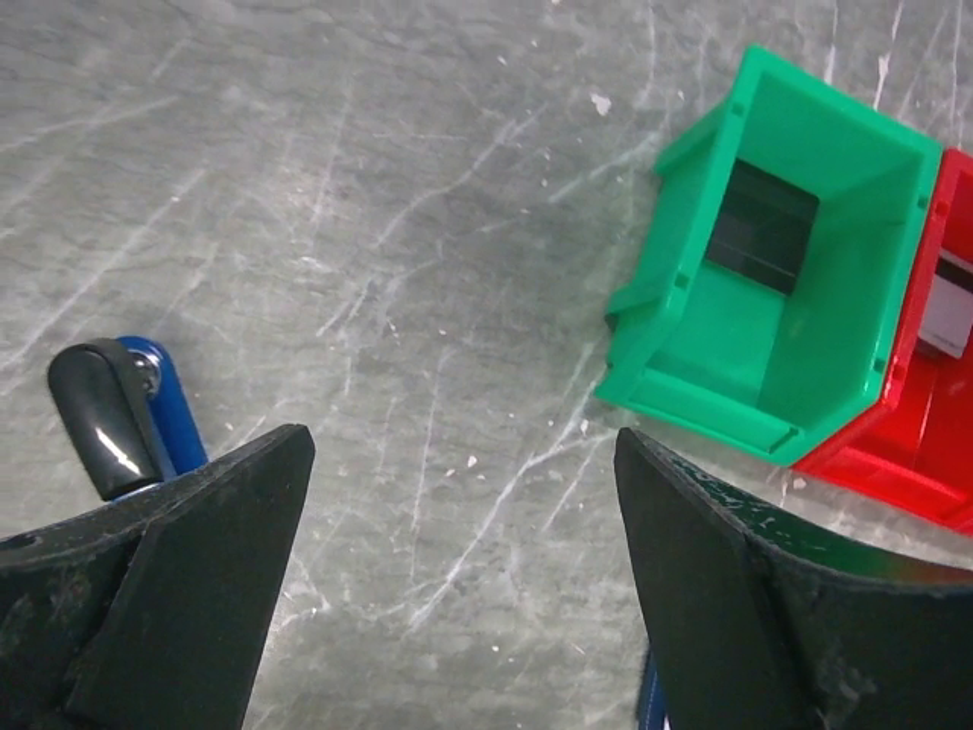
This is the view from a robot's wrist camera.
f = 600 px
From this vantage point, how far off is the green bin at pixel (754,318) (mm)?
363
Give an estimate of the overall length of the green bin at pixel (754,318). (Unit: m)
0.18
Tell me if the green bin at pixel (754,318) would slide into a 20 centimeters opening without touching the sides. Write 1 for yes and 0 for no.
1
